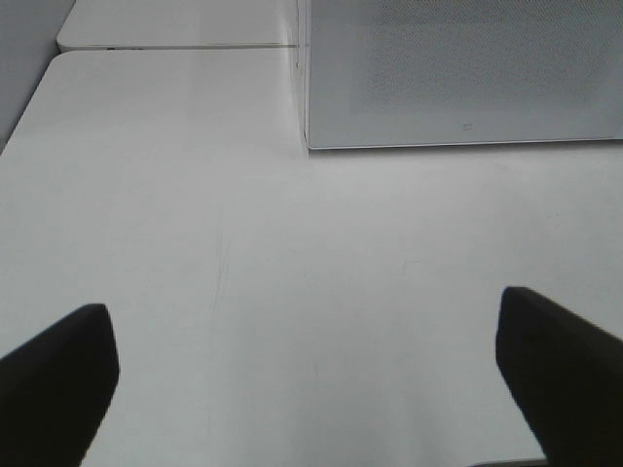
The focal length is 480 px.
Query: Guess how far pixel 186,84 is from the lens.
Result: About 631 millimeters.
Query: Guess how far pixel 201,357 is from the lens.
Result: About 376 millimeters.
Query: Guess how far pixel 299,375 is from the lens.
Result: About 365 millimeters.
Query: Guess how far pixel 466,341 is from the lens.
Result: About 382 millimeters.
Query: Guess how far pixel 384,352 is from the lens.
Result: About 377 millimeters.
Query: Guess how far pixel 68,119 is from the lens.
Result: About 585 millimeters.
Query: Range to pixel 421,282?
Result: About 420 millimeters.
